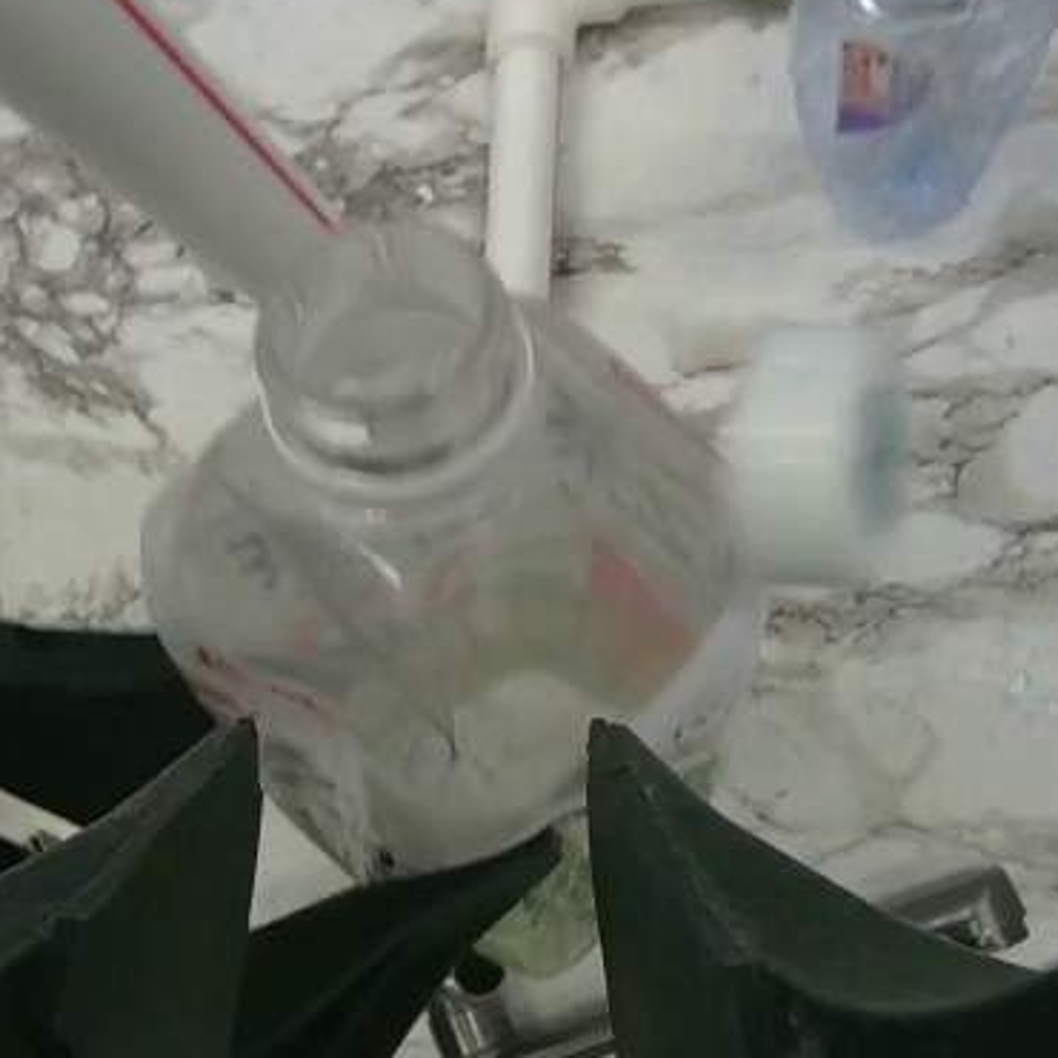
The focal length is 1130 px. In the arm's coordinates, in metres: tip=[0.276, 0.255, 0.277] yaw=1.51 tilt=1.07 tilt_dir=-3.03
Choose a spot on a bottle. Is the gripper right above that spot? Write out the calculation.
Bottle: pixel (927, 15)
Spot straight below the gripper: (422, 755)
Error right in the image ≈ 0.084 m
Error up in the image ≈ 0.167 m
Image right, in the arm's axes = (cos(yaw), sin(yaw)) = (cos(1.51), sin(1.51)) = (0.061, 0.998)
Image up, in the arm's axes = (-sin(yaw), cos(yaw)) = (-0.998, 0.061)
Move = error right · image right + error up · image up = 0.084 · (0.061, 0.998) + 0.167 · (-0.998, 0.061) = (-0.162, 0.094) m
Goal = tip + move = (0.276, 0.255) + (-0.162, 0.094) = (0.114, 0.349) m
Distance to move = √((-0.162)² + 0.094²) = 0.187 m
Lined up (within 0.02 m)? 0.187 ≥ 0.02, so no
